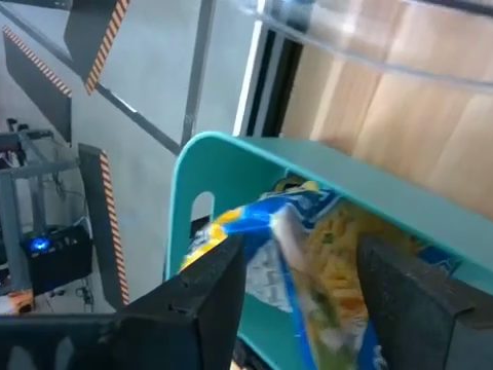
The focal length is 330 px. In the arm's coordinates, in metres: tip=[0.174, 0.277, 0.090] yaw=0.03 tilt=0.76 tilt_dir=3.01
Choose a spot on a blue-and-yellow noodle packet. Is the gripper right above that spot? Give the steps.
Blue-and-yellow noodle packet: pixel (293, 250)
Where the gripper would land: (302, 246)
Offset right in the image ≈ -0.001 m
Offset up in the image ≈ 0.000 m
Image right, in the arm's axes = (cos(yaw), sin(yaw)) = (cos(0.03), sin(0.03)) = (1.000, 0.030)
Image up, in the arm's axes = (-sin(yaw), cos(yaw)) = (-0.030, 1.000)
Move = offset right · image right + offset up · image up = -0.001 · (1.000, 0.030) + 0.000 · (-0.030, 1.000) = (-0.001, 0.000) m
Goal = tip + move = (0.174, 0.277) + (-0.001, 0.000) = (0.173, 0.277) m
Distance to move = √((-0.001)² + 0.000²) = 0.001 m
Lined up (within 0.02 m)? 0.001 < 0.02, so yes
